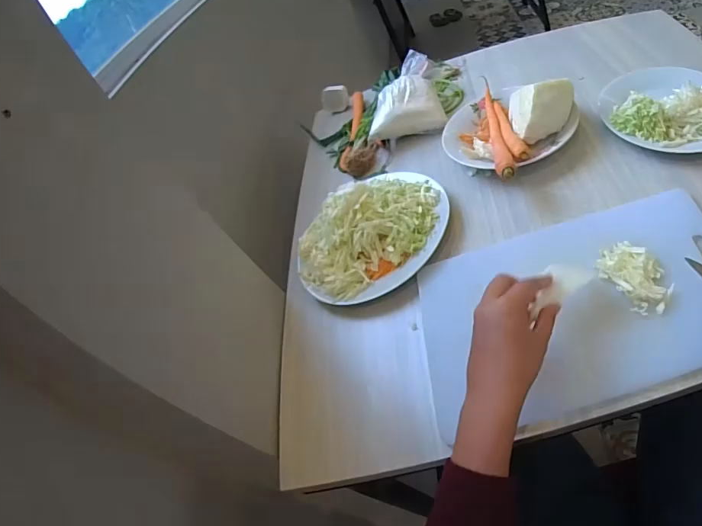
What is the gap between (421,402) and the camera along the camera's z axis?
472mm

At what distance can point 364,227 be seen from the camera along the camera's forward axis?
59.3 centimetres

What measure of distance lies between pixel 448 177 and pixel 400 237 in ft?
0.488

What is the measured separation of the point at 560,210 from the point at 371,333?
279mm

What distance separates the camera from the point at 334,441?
50.6cm

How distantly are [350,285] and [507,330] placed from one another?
0.859 feet

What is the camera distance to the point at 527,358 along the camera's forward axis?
1.171ft

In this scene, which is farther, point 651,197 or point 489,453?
point 651,197

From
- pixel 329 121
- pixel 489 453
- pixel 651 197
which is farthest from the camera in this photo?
pixel 329 121

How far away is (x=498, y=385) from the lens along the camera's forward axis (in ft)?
1.162

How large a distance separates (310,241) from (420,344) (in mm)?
224

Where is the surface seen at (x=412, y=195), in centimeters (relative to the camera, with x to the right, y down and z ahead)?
(8.2, -9.2, 63.5)

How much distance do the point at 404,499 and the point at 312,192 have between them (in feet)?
1.723

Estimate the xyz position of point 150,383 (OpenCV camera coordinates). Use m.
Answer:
(-0.307, 0.162, 0.636)

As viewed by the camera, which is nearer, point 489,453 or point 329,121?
point 489,453

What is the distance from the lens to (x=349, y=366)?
0.556m

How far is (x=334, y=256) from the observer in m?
0.613

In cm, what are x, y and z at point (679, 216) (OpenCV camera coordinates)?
(36.8, -6.4, 44.0)

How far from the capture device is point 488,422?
0.349 metres

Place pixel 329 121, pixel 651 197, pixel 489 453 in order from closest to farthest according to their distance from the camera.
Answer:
pixel 489 453 → pixel 651 197 → pixel 329 121

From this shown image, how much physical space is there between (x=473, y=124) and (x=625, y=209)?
0.293 metres

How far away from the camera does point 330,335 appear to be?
60.2 centimetres
